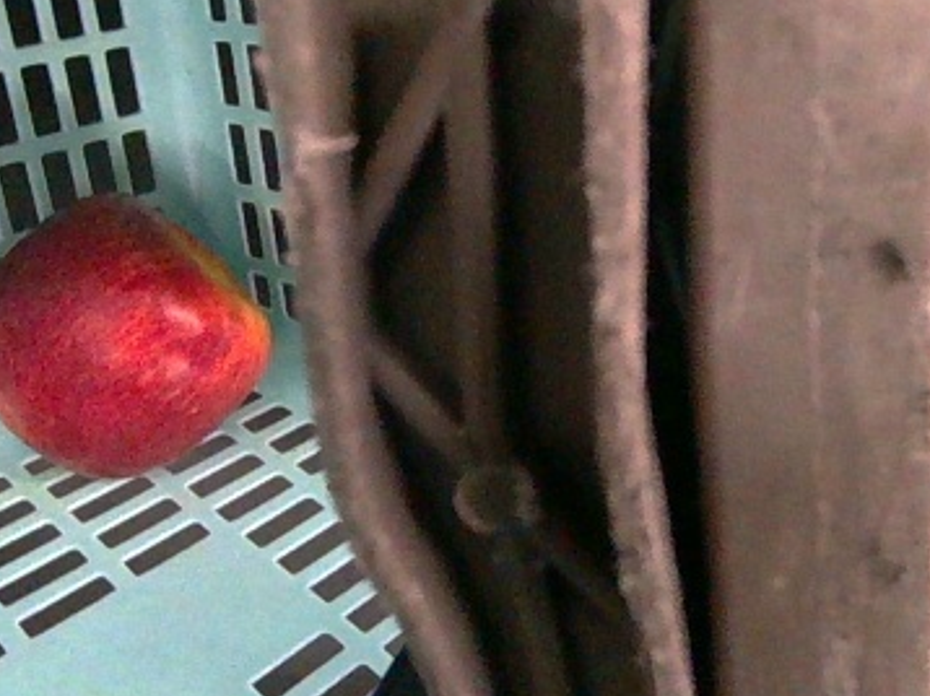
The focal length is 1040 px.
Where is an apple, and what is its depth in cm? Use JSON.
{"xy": [115, 344], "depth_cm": 25.5}
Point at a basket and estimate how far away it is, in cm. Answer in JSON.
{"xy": [1, 676], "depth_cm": 24.5}
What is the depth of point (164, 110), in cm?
32.4
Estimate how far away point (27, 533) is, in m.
0.29
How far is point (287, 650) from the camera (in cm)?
25.0
